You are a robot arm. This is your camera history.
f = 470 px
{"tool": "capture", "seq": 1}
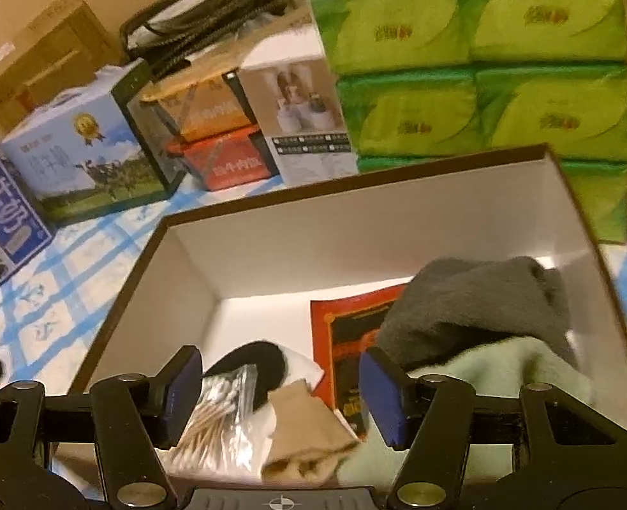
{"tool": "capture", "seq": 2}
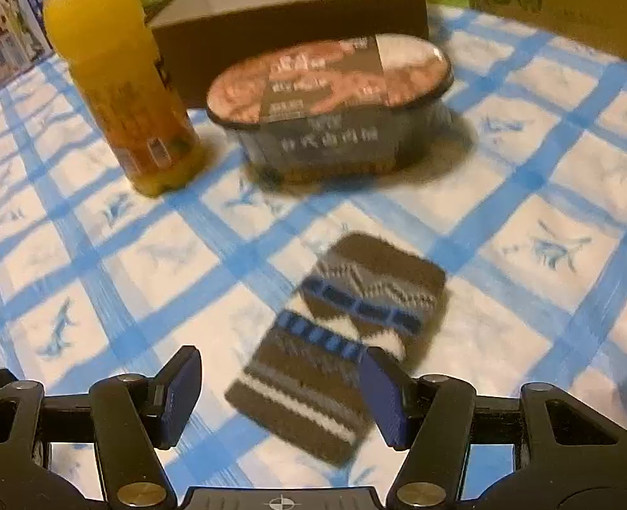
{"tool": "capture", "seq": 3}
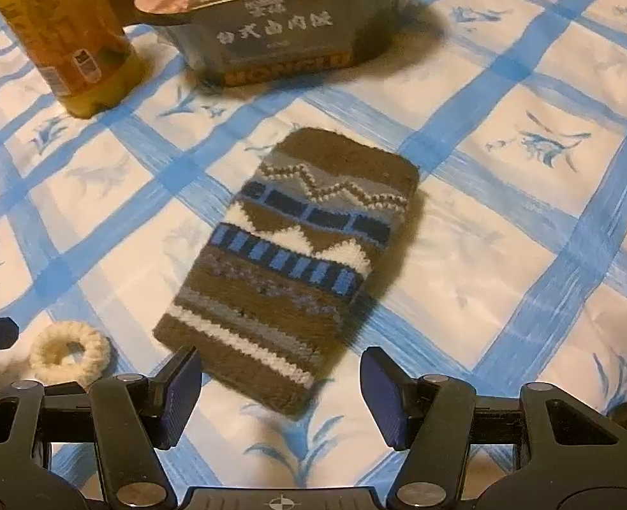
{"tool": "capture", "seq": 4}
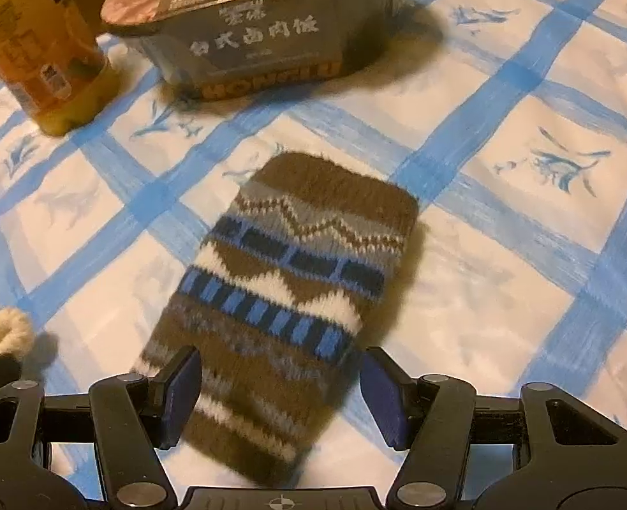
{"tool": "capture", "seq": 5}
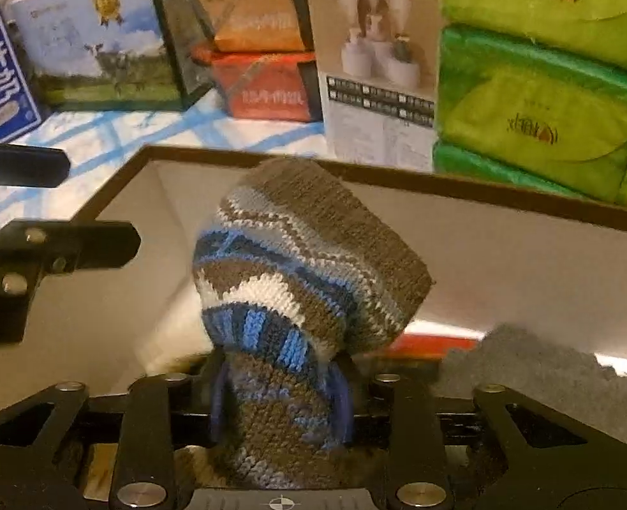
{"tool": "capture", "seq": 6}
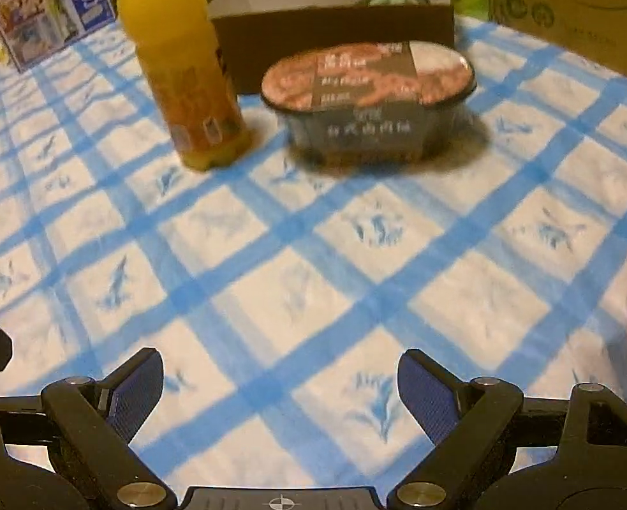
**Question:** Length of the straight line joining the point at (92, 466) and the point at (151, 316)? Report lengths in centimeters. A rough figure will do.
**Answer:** 35 centimeters.

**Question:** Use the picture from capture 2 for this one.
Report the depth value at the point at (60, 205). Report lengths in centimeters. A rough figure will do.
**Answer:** 49 centimeters.

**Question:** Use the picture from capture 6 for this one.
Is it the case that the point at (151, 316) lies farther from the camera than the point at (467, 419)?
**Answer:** Yes.

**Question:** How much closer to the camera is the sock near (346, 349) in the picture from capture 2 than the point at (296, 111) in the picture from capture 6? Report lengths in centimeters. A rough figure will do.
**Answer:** 13 centimeters.

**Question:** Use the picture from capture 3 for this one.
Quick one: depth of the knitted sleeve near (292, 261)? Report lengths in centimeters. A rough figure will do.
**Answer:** 23 centimeters.

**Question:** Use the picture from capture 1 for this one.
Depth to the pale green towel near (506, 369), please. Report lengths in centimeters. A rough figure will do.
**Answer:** 22 centimeters.

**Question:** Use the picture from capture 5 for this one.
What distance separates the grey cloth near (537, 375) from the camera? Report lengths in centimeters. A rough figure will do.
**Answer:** 21 centimeters.

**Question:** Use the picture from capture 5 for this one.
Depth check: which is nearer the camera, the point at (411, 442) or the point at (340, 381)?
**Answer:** The point at (411, 442).

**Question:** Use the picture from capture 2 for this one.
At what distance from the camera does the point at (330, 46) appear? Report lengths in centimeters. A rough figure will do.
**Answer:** 42 centimeters.

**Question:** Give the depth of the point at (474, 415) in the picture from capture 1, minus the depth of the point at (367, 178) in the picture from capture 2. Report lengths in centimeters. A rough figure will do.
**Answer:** -33 centimeters.

